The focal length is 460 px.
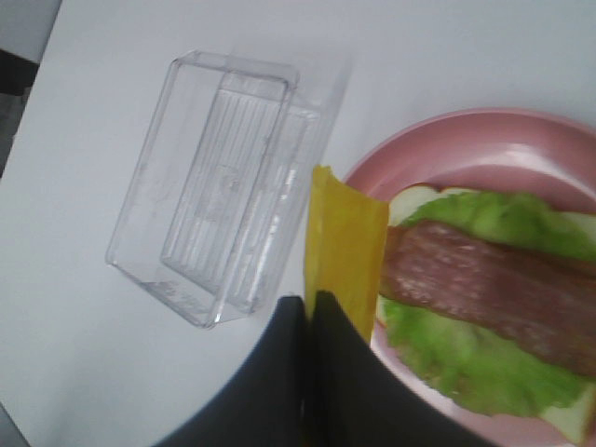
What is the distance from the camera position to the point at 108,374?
1.438ft

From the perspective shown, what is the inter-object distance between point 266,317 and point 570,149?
0.738ft

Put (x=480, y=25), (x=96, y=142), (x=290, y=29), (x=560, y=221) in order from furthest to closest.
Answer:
(x=96, y=142), (x=290, y=29), (x=480, y=25), (x=560, y=221)

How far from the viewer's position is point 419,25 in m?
0.319

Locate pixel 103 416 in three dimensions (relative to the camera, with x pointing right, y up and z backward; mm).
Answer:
(-179, -193, -433)

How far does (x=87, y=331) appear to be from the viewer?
1.538ft

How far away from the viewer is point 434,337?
252 mm

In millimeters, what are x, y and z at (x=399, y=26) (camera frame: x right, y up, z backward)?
(71, 126, -327)

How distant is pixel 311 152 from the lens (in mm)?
351

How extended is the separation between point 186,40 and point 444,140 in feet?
0.991

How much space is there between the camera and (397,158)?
0.289 m

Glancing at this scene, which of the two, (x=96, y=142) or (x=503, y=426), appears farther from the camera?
(x=96, y=142)

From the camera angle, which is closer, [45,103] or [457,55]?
[457,55]

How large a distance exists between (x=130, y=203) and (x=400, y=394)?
36.9cm

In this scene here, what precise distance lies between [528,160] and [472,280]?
2.92 inches

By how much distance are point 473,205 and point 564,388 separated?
0.314ft

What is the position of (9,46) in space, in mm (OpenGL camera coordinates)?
(-373, 207, -607)

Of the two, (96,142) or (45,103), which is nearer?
(96,142)

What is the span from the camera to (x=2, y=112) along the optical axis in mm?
2671

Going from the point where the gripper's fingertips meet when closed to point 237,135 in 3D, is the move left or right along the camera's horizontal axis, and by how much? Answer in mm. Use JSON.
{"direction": "left", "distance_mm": 52}

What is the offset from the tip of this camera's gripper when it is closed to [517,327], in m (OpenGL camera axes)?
(0.105, -0.027, -0.107)

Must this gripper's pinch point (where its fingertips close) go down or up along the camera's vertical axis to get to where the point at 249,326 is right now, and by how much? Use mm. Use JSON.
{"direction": "down", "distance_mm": 60}

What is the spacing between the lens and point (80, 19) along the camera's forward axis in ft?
1.946

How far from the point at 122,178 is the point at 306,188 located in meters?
0.232

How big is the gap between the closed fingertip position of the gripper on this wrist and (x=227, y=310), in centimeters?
25.7

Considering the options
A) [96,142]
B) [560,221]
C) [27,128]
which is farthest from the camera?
[27,128]

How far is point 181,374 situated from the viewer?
38.7 centimetres
